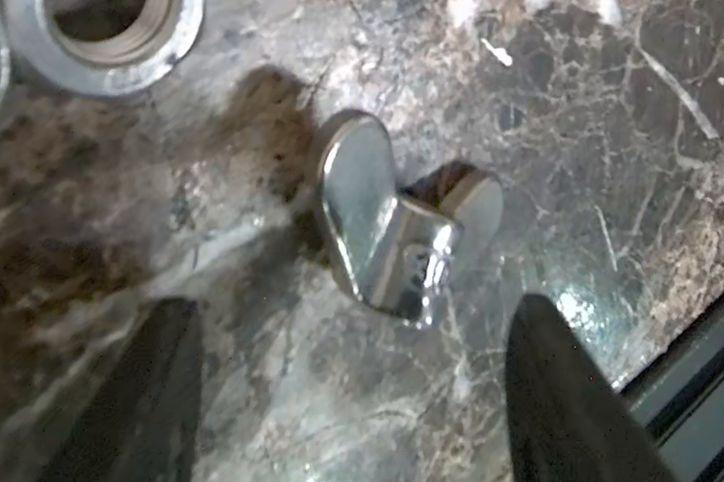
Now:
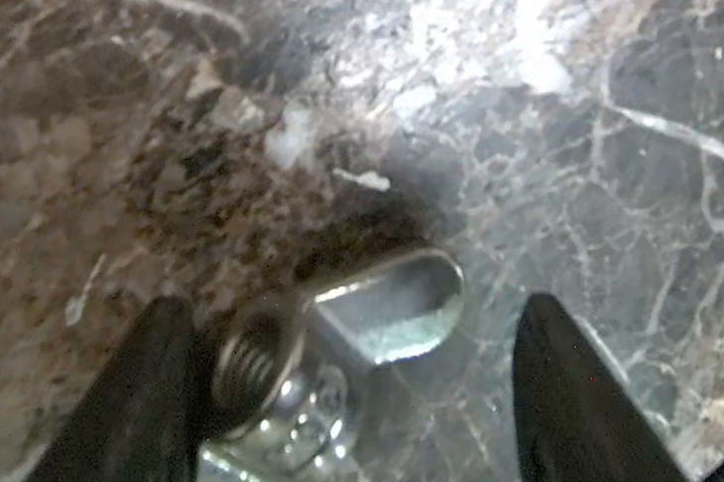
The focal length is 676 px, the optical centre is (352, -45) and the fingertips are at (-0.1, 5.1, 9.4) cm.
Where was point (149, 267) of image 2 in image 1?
[358, 78]
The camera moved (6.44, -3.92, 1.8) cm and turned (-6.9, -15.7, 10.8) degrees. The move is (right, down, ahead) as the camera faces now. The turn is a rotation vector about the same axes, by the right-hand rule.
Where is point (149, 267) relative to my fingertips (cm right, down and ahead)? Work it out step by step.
Match in image 1: (358, 78)
Lens distortion: small
Without the rotation = (358, 78) rotated by (6.9, 15.7, -10.8) degrees = (563, -22)
Shift in x = 563 - 149 = 414 px
Pixels from centre = 563 - 352 = 211 px
Depth = (focal length * move right - pixels from centre * move ahead) / shift = (676 * 6.44 - 211 * 1.8) / 414 = (4353.44 - 379.8) / 414 = 3973.64 / 414 = 9.6 cm
Right of the camera: about -2.9 cm
Down from the camera: about 4.1 cm
From the fingertips = (right, down, depth) - fingertips = (-2.9, 4.1, 9.6) - (-0.1, 5.1, 9.4) = (-2.8, -1.0, 0.2) cm
Between the fingers? maybe
